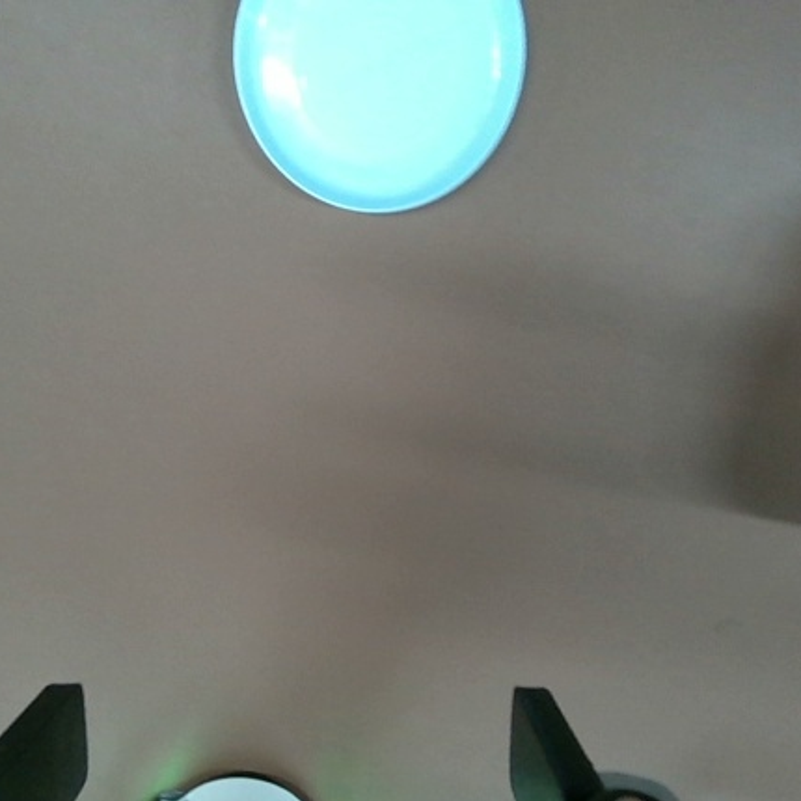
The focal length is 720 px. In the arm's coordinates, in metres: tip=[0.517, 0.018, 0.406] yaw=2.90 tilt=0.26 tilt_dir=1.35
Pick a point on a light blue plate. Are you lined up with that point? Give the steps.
Light blue plate: pixel (377, 101)
Going straight down, the gripper lands at: (324, 350)
Error right in the image ≈ 0.040 m
Error up in the image ≈ 0.171 m
Image right, in the arm's axes = (cos(yaw), sin(yaw)) = (cos(2.90), sin(2.90)) = (-0.971, 0.239)
Image up, in the arm's axes = (-sin(yaw), cos(yaw)) = (-0.239, -0.971)
Move = error right × image right + error up × image up = 0.040 × (-0.971, 0.239) + 0.171 × (-0.239, -0.971) = (-0.080, -0.156) m
New position = tip + move = (0.517, 0.018) + (-0.080, -0.156) = (0.437, -0.138) m
Length of the move = √((-0.080)² + (-0.156)²) = 0.175 m
Lined up (within 0.02 m)? 0.175 ≥ 0.02, so no
